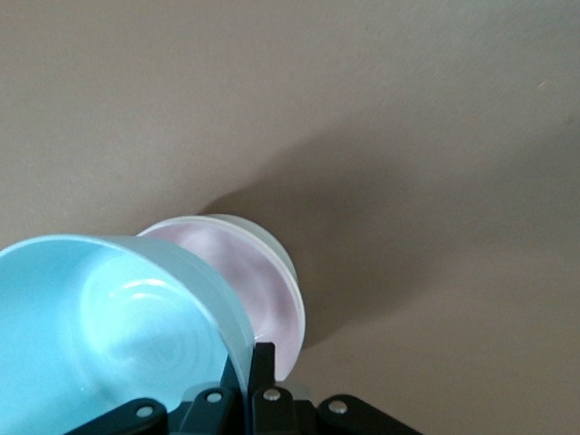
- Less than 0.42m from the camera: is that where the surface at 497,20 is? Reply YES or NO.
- YES
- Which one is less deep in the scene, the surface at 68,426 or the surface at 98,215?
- the surface at 68,426
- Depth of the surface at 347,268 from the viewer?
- around 0.251m
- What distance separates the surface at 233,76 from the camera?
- around 0.232m
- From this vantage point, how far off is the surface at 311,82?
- around 0.226m
